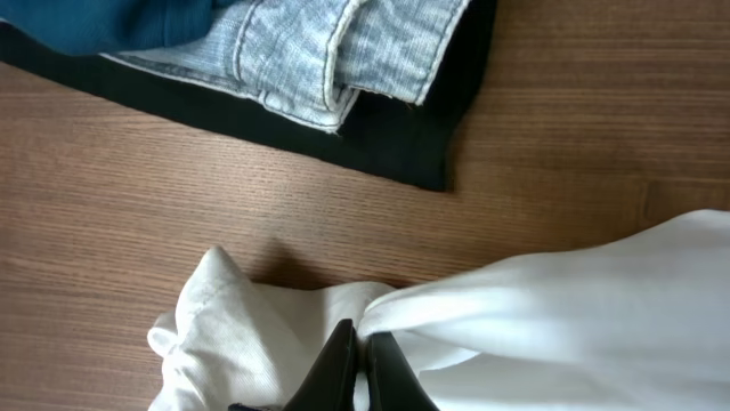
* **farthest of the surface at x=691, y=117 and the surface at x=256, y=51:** the surface at x=691, y=117
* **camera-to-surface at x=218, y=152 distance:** 8.4 inches
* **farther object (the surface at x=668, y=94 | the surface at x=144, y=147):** the surface at x=144, y=147
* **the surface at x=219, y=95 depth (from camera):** 7.4 inches
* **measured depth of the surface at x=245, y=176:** 8.3 inches
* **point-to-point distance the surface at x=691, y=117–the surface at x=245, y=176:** 9.4 inches
